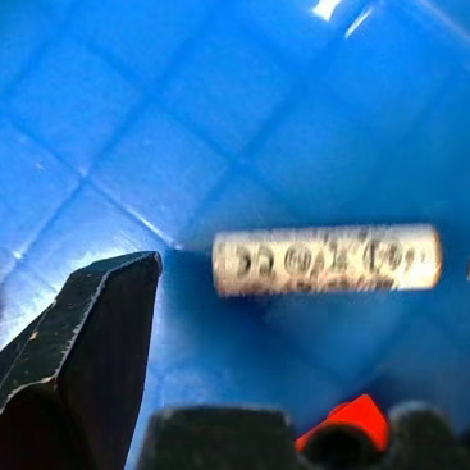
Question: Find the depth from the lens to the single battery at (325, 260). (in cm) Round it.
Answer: 10 centimetres

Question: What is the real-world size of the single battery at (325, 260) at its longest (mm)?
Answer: 47 millimetres

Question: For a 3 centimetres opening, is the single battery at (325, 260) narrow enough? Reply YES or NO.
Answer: YES

